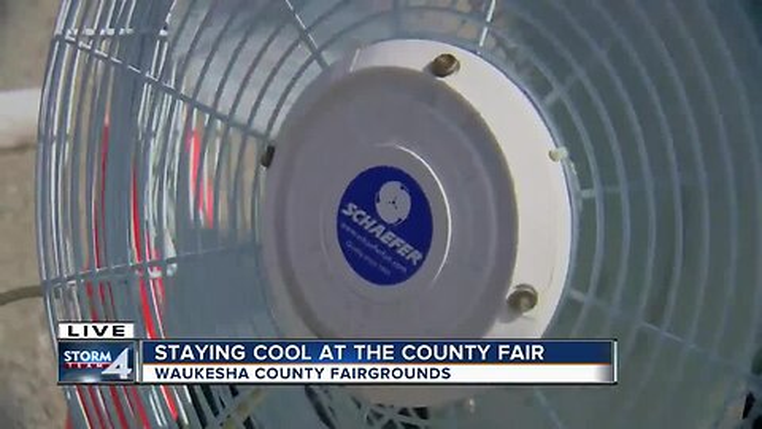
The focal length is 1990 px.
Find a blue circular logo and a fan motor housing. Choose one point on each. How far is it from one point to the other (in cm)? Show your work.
Blue circular logo: at (384, 226), depth ~ 100.0 cm
Fan motor housing: at (415, 205), depth ~ 98.6 cm
Offset in the image plane ~ 1.8 cm
Depth offset = 100.0 - 98.6 = 1.4 cm
Distance = sqrt(offset in the image plane**2 + depth offset**2) = sqrt(1.8**2 + 1.4**2) = 2.3 cm
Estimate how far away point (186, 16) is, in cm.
107.7
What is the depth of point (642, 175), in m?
0.959
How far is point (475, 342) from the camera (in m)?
0.985
